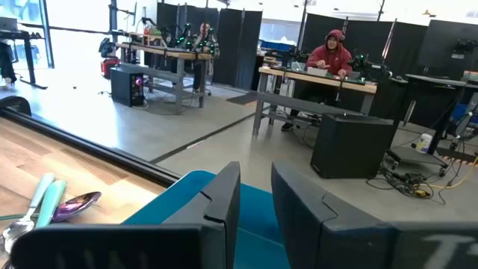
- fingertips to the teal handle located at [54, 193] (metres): 0.35
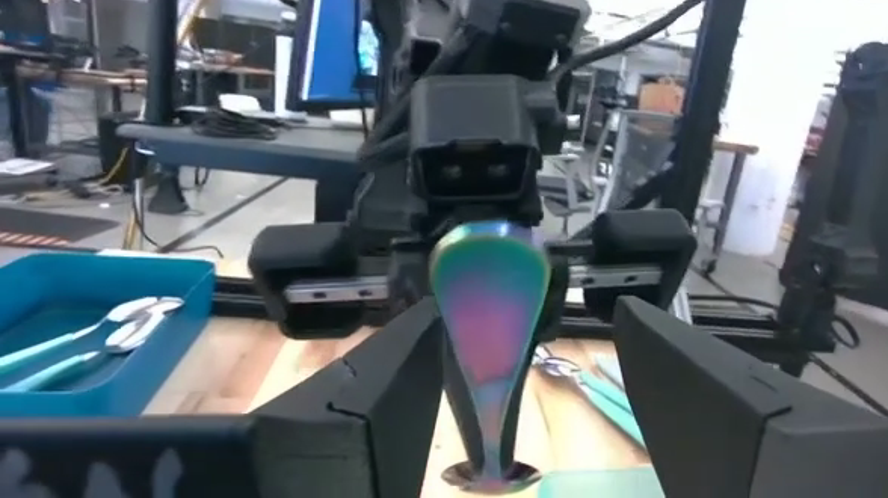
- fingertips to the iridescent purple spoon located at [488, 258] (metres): 0.04
